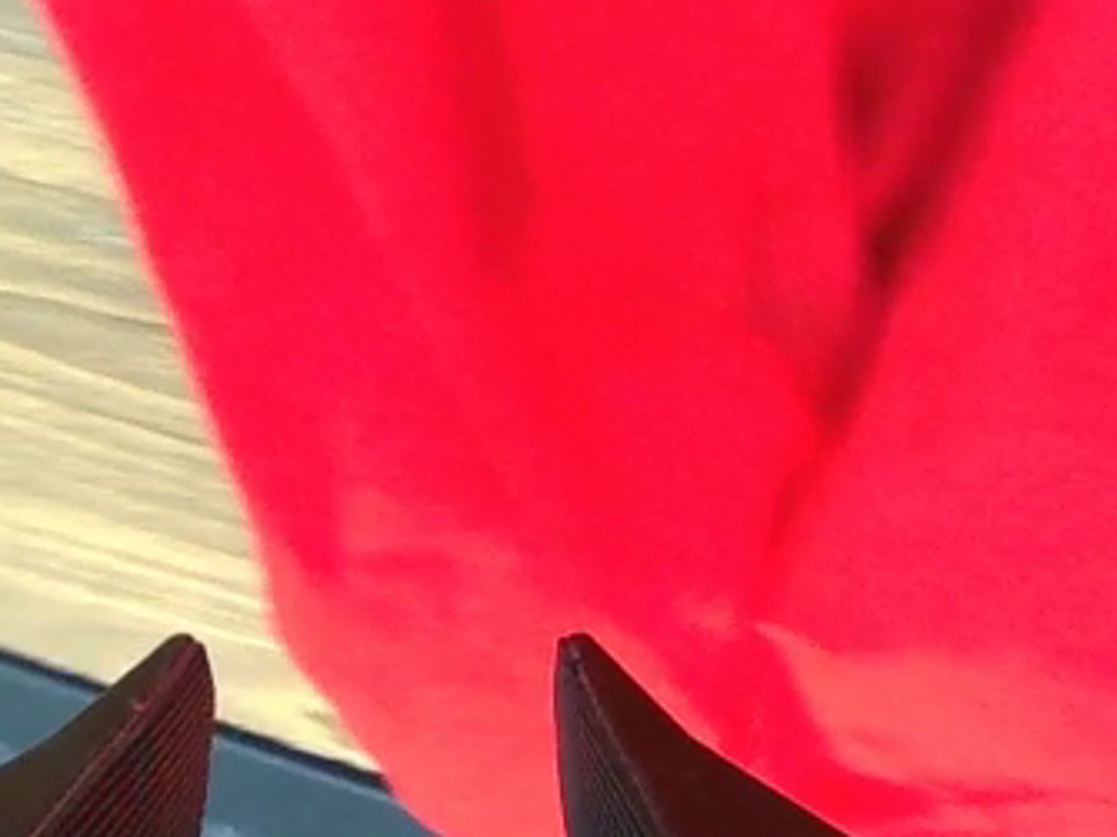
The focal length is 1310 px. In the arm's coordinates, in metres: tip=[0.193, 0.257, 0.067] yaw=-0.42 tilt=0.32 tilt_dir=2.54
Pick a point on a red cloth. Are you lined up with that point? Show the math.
Red cloth: pixel (808, 198)
Spot straight below the gripper: (497, 374)
Offset right in the picture: about 0.036 m
Offset up in the picture: about 0.035 m
Picture right, in the arm's axes = (cos(yaw), sin(yaw)) = (cos(-0.42), sin(-0.42)) = (0.913, -0.408)
Picture up, in the arm's axes = (-sin(yaw), cos(yaw)) = (0.408, 0.913)
Move = offset right * picture right + offset up * picture up = 0.036 * (0.913, -0.408) + 0.035 * (0.408, 0.913) = (0.047, 0.017) m
Goal = tip + move = (0.193, 0.257) + (0.047, 0.017) = (0.240, 0.274) m
Length of the move = sqrt(0.047^2 + 0.017^2) = 0.050 m
Lined up (within 0.02 m)? 0.050 >= 0.02, so no
